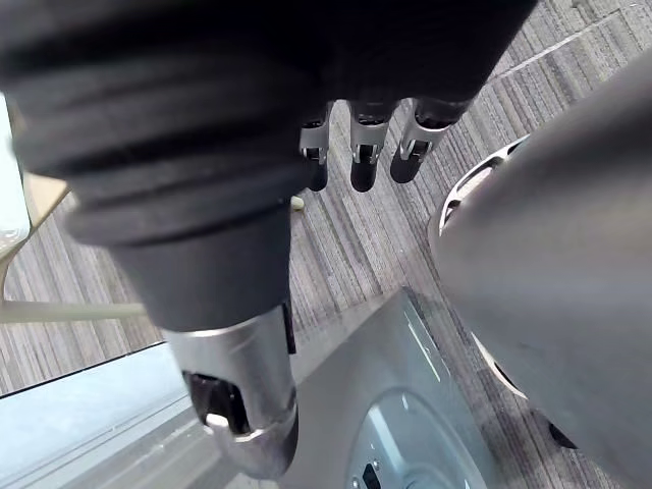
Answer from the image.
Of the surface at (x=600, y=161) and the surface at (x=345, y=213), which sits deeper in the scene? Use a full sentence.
Of the surface at (x=600, y=161) and the surface at (x=345, y=213), the one sitting further away is the surface at (x=345, y=213).
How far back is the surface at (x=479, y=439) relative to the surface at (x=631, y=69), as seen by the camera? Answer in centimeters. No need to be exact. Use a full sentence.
Depth-wise, the surface at (x=479, y=439) exceeds the surface at (x=631, y=69) by 42 cm.
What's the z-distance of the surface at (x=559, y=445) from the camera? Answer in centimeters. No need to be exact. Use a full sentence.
The depth of the surface at (x=559, y=445) is 53 cm.
